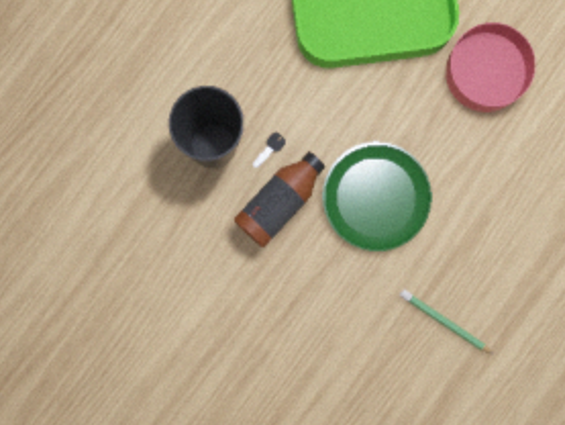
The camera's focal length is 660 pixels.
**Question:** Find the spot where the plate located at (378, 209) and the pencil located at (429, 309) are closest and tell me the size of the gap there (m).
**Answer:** 0.05

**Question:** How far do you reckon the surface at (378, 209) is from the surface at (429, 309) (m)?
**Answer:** 0.14

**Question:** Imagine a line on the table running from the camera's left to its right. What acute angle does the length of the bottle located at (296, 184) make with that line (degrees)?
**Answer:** 47

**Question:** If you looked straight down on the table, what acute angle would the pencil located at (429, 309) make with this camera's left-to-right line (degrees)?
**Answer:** 34

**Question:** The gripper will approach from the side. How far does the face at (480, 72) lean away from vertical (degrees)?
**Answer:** 90

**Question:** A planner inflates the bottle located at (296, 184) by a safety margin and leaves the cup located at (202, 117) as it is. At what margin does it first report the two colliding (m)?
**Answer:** 0.05

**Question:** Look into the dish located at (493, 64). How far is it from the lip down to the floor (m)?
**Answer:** 0.03

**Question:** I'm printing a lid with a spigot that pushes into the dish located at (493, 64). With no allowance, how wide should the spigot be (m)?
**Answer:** 0.10

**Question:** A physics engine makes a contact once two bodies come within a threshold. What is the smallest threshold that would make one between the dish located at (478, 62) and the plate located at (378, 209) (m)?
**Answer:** 0.10

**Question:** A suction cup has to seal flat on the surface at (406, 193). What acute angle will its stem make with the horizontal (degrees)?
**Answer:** 88

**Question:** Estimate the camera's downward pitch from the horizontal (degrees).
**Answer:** 82

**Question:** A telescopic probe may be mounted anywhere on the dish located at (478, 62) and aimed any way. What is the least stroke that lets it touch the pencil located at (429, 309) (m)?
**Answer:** 0.25

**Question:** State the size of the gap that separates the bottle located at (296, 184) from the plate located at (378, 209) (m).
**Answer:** 0.01

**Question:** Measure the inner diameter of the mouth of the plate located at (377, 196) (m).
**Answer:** 0.13

